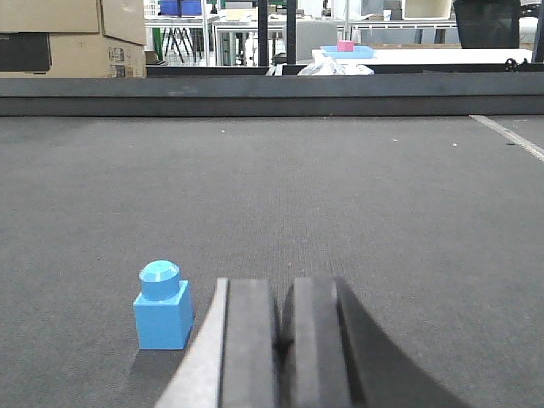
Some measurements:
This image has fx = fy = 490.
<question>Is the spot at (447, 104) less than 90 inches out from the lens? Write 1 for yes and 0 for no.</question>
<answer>1</answer>
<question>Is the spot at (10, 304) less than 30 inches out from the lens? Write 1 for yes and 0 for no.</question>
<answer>1</answer>
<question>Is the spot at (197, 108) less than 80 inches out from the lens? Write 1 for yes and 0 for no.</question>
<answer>1</answer>
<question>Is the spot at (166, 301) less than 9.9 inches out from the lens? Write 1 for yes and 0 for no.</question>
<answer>0</answer>
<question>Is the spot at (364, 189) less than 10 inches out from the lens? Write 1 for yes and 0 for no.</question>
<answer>0</answer>
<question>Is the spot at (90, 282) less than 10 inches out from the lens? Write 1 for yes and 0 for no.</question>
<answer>0</answer>
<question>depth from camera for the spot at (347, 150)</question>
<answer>31.2 inches</answer>
